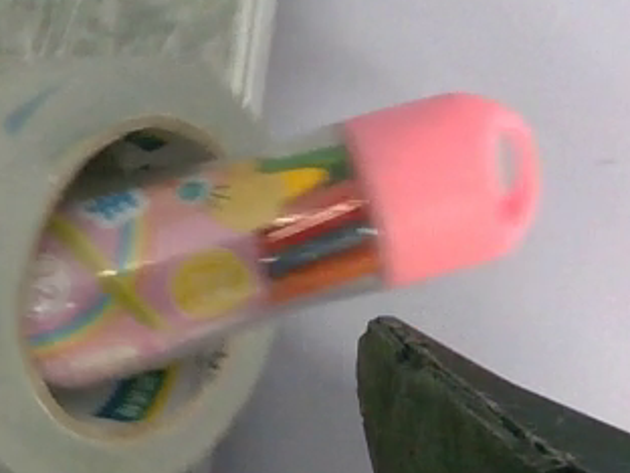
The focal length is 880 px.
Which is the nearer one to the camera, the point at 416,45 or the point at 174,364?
the point at 174,364

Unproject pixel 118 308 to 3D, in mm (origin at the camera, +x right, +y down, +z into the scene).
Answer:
(-45, 17, 198)

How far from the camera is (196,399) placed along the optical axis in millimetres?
231

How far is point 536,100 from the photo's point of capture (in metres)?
0.30

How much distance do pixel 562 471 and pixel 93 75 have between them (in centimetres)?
14.9

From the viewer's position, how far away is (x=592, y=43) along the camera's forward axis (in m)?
0.29

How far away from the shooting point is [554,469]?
0.281ft

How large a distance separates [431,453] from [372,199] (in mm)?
95

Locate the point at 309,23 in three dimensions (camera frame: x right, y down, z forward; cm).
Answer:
(-0.3, -8.4, 35.2)

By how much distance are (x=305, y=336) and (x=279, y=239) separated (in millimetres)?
137

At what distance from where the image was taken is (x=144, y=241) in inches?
7.80

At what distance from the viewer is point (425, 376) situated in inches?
4.70

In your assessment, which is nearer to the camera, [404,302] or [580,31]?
[580,31]

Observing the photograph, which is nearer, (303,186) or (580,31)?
(303,186)

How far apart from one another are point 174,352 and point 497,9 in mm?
172

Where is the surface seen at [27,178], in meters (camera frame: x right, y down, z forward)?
(-0.061, -0.012, 0.179)

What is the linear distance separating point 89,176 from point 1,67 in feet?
0.13

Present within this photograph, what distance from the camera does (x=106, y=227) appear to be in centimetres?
19.9

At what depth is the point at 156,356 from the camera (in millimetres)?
209

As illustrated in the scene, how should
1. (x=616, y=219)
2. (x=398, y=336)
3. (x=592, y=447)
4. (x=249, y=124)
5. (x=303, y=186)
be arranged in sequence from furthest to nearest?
(x=616, y=219)
(x=249, y=124)
(x=303, y=186)
(x=398, y=336)
(x=592, y=447)

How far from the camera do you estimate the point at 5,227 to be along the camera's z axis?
6.91 inches

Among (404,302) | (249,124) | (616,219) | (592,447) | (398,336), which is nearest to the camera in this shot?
(592,447)

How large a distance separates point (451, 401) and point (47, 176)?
10.8cm
